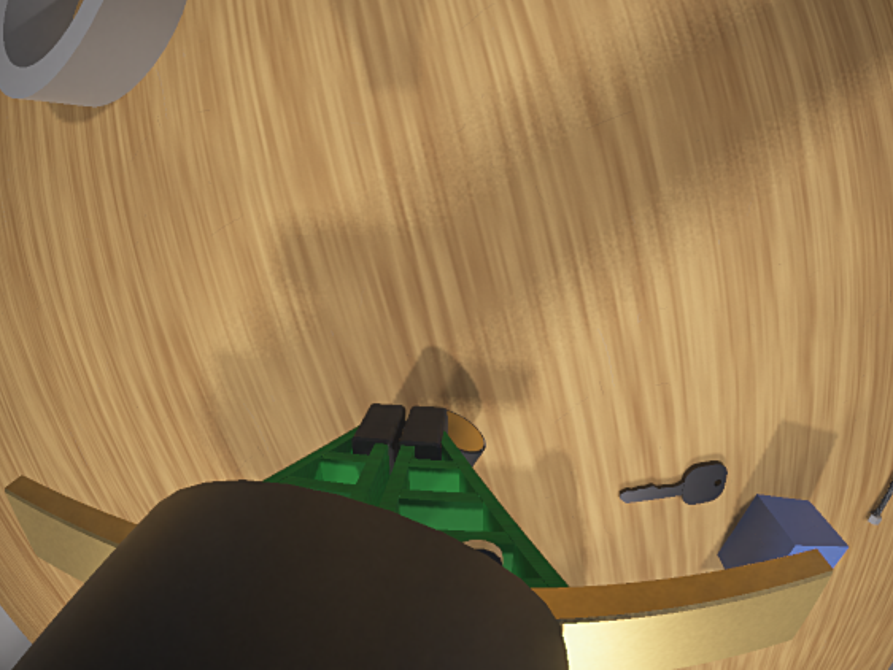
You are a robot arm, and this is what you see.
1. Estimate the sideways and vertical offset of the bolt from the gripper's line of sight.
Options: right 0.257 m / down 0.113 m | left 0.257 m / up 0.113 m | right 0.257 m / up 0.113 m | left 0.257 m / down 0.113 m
right 0.257 m / down 0.113 m
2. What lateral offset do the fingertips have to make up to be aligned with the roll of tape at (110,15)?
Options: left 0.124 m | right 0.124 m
left 0.124 m
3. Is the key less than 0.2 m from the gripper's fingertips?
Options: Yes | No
Yes
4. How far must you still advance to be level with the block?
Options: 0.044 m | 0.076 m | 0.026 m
0.044 m
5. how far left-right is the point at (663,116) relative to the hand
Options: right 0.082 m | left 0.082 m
right 0.082 m
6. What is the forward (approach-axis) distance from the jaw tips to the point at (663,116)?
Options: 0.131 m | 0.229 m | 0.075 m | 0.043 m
0.075 m
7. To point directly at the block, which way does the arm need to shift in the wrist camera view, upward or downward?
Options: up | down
down
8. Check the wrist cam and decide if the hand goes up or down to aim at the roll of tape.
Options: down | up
up
